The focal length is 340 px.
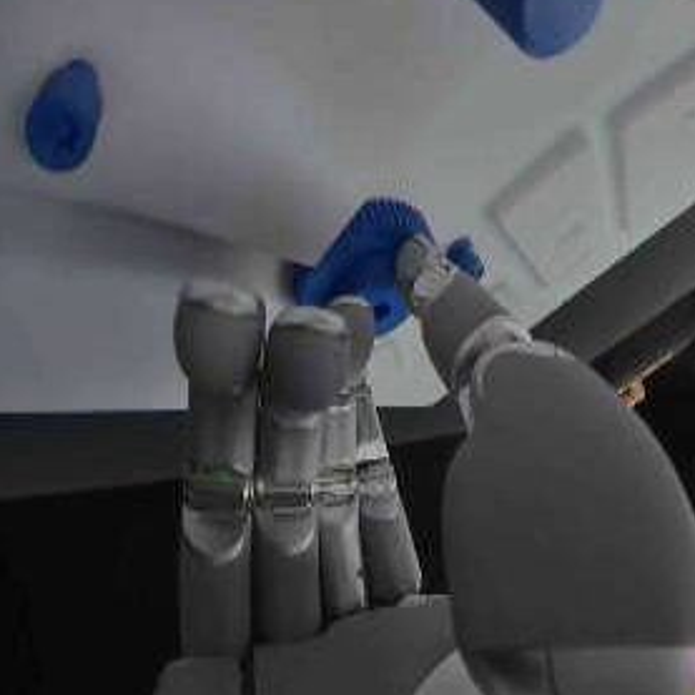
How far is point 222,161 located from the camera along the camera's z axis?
0.079 m

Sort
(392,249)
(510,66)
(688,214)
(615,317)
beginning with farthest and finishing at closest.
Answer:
(615,317) → (688,214) → (392,249) → (510,66)

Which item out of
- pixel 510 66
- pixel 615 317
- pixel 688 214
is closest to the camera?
pixel 510 66

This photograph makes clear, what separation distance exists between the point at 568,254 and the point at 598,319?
0.801ft

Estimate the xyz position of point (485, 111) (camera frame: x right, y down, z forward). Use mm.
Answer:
(41, -64, 97)

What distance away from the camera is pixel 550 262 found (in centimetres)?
17.5

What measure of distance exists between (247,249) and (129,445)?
15.6cm

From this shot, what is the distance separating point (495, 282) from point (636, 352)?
4.071 feet

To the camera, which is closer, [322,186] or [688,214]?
[322,186]

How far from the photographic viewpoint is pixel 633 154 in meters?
0.116

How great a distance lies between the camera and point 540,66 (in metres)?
0.084

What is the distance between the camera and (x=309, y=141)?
0.279 feet

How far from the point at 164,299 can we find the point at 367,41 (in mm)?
98

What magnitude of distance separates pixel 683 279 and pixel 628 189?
0.385 metres

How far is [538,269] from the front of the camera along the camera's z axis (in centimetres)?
17.8

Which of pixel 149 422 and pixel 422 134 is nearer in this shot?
pixel 422 134

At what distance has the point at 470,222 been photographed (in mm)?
142

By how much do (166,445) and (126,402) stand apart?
0.072 metres

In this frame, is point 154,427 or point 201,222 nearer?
point 201,222

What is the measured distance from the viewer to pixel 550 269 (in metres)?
0.183

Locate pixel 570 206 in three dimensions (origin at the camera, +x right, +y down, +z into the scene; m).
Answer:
(0.105, -0.059, 0.138)

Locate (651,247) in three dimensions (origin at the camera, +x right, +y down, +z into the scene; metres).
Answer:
(0.263, -0.084, 0.219)

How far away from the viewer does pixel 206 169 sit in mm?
79
